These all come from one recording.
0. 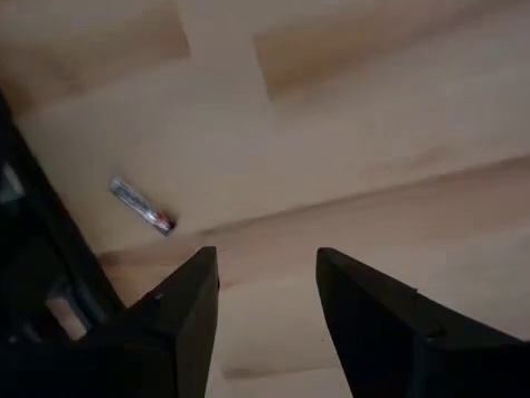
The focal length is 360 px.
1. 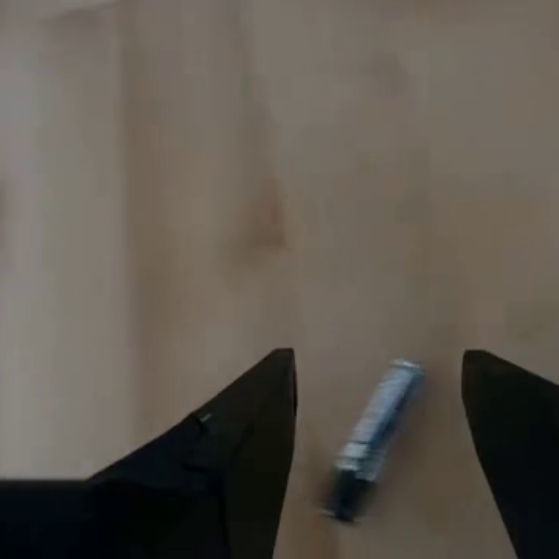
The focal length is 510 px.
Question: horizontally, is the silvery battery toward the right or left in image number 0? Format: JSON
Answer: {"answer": "left"}

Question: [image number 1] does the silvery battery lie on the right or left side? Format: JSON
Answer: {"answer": "right"}

